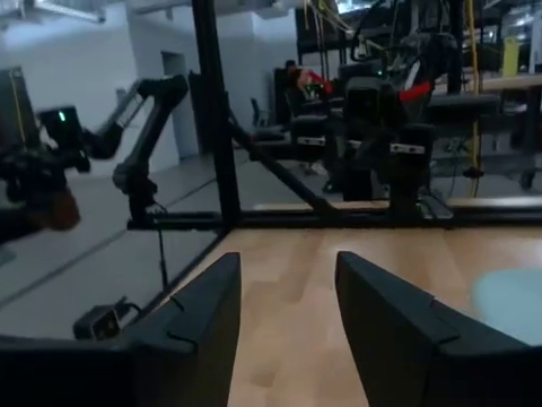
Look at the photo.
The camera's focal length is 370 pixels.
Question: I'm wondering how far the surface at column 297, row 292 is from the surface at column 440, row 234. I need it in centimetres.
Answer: Roughly 31 cm in a straight line.

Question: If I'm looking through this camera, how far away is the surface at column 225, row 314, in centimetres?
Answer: 8 cm.

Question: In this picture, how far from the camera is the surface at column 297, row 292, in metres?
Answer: 0.53 m or so.

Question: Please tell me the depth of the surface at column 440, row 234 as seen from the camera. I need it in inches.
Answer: Somewhere near 26 in.

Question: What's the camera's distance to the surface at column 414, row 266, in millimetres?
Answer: Around 565 mm.

